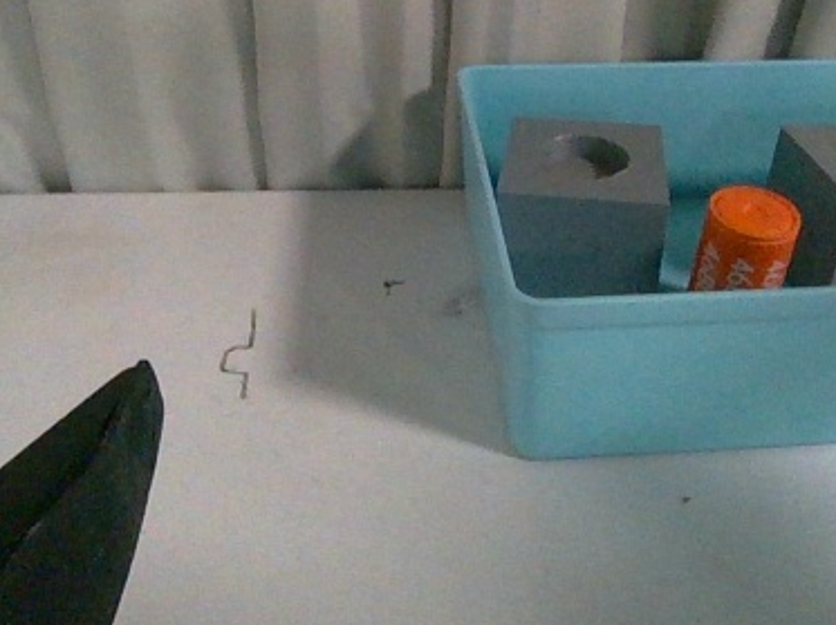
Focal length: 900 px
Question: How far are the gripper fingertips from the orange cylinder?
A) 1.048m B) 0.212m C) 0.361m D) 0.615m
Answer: C) 0.361m

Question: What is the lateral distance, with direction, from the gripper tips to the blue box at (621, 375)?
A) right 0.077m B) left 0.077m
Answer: A) right 0.077m

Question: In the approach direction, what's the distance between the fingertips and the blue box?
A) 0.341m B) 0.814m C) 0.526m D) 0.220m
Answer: D) 0.220m

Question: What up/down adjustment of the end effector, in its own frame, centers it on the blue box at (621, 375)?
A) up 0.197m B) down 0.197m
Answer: B) down 0.197m

